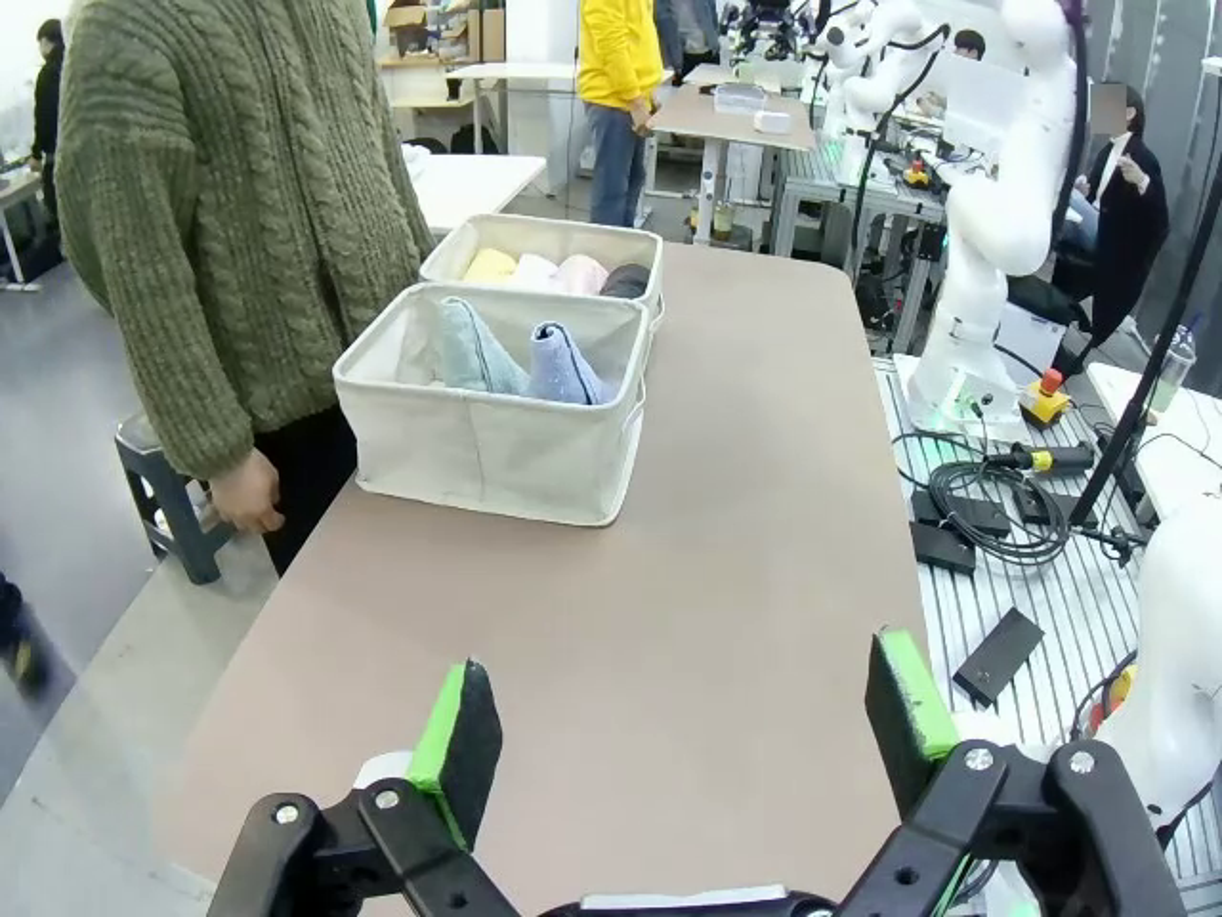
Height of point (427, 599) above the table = 0.0 in
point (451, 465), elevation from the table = 2.2 in
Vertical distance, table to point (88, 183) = 14.3 in
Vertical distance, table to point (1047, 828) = 15.1 in
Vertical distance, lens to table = 18.7 in
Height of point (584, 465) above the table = 3.1 in
